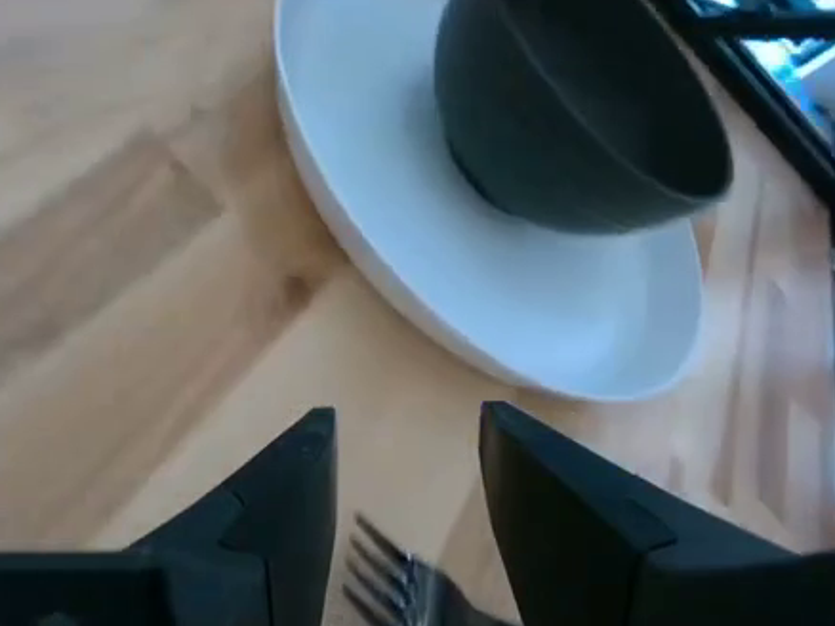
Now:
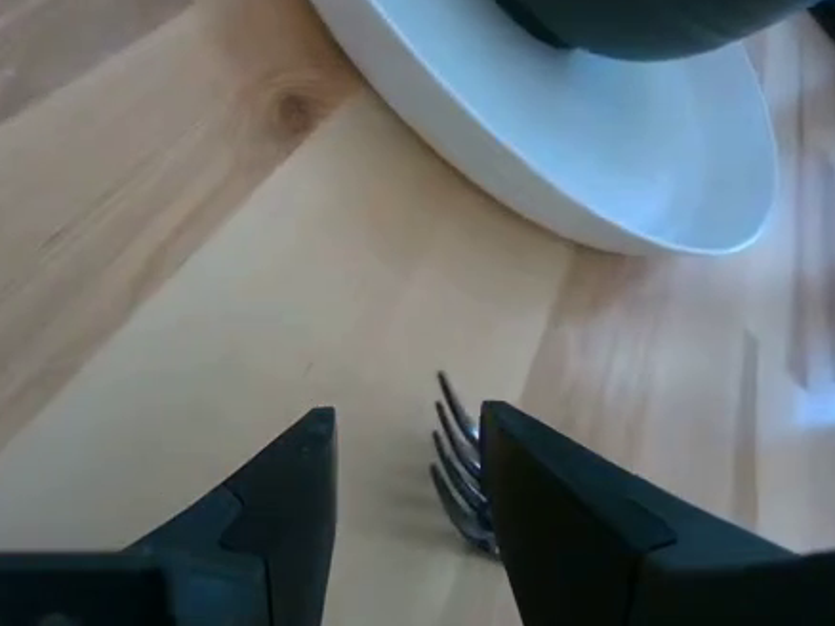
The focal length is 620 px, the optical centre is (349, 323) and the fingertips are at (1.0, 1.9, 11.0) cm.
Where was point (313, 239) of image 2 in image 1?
[304, 392]
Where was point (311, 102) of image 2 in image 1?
[308, 280]
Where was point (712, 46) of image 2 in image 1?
[623, 232]
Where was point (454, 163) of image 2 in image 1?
[419, 326]
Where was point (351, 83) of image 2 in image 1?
[340, 262]
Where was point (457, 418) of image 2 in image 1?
[386, 551]
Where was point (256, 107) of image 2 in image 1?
[266, 288]
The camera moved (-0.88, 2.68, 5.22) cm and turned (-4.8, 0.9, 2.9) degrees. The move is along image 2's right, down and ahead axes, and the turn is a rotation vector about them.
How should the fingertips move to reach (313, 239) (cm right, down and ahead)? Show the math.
Match in image 1: (304, 392)
Lens distortion: small
Without the rotation = (304, 392) rotated by (4.8, -0.9, -2.9) degrees = (297, 342)
Parallax in y = 342 - 239 = 103 px
Pixels from centre = 342 - 323 = 19 px
Depth = (focal length * move down - pixels from centre * move ahead) / parallax = (620 * 2.68 - 19 * 5.22) / 103 = (1661.6 - 99.18) / 103 = 1562.42 / 103 = 15.2 cm
Right of the camera = (x - centre x) * depth / focal length = (313 - 349) * 15.2 / 620 = -0.9 cm
Down from the camera = (y - centre y) * depth / focal length = (239 - 323) * 15.2 / 620 = -2.1 cm
Offset = (right, down, depth) - fingertips = (-0.9, -2.1, 15.2) - (1.0, 1.9, 11.0) = (-1.9, -4.0, 4.2) cm
Between the fingers? no
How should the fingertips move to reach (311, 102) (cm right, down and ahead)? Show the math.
Match in image 1: (308, 280)
Lens distortion: small
Without the rotation = (308, 280) rotated by (4.8, -0.9, -2.9) degrees = (294, 230)
Parallax in y = 230 - 102 = 128 px
Pixels from centre = 230 - 323 = -93 px
Depth = (focal length * move down - pixels from centre * move ahead) / parallax = (620 * 2.68 - (-93) * 5.22) / 128 = (1661.6 - (-485.46)) / 128 = 2147.06 / 128 = 16.8 cm
Right of the camera = (x - centre x) * depth / focal length = (311 - 349) * 16.8 / 620 = -1.0 cm
Down from the camera = (y - centre y) * depth / focal length = (102 - 323) * 16.8 / 620 = -6.0 cm
Offset = (right, down, depth) - fingertips = (-1.0, -6.0, 16.8) - (1.0, 1.9, 11.0) = (-2.0, -7.9, 5.8) cm
Between the fingers? no
